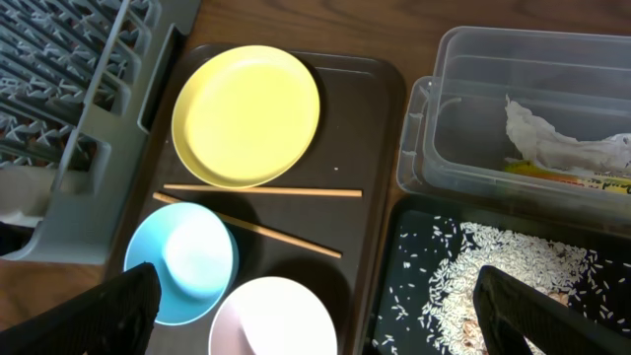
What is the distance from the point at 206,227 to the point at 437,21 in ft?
1.219

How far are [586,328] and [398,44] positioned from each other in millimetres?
390

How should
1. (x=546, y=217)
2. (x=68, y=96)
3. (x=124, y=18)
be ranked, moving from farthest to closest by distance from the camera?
1. (x=68, y=96)
2. (x=124, y=18)
3. (x=546, y=217)

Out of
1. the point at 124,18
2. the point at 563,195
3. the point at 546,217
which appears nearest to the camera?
the point at 563,195

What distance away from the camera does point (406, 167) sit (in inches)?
13.87

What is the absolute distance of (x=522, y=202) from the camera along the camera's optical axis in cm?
30.7

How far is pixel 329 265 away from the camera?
1.119 ft

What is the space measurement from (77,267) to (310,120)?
1.120ft

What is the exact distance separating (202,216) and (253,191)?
0.064 meters

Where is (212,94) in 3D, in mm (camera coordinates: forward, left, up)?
(418, 131, 107)

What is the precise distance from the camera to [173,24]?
41.8 cm

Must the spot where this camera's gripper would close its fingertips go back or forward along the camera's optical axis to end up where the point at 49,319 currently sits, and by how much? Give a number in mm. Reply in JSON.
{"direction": "back", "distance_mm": 33}

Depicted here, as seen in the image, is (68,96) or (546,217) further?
(68,96)

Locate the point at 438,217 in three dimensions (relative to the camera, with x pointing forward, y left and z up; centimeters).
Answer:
(33.5, -13.2, -4.3)

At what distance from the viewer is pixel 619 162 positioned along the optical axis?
29.5 cm

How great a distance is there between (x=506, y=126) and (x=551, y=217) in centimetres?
9.9

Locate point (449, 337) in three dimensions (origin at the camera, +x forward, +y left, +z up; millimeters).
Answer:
(304, -131, -155)

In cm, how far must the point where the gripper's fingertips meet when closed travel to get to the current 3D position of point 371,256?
25.4

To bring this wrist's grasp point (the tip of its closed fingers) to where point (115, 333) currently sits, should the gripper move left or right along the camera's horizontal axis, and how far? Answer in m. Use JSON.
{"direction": "left", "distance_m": 0.049}

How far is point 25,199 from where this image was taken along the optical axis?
0.992 ft

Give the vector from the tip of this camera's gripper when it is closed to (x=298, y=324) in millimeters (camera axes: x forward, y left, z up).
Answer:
(231, 14, -117)

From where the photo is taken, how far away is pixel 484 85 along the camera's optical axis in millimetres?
343

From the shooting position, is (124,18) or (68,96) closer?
(124,18)

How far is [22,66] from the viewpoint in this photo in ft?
1.489

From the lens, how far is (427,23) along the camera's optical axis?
396mm

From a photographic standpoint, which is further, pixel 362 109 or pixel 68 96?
pixel 68 96

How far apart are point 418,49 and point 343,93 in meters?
0.106
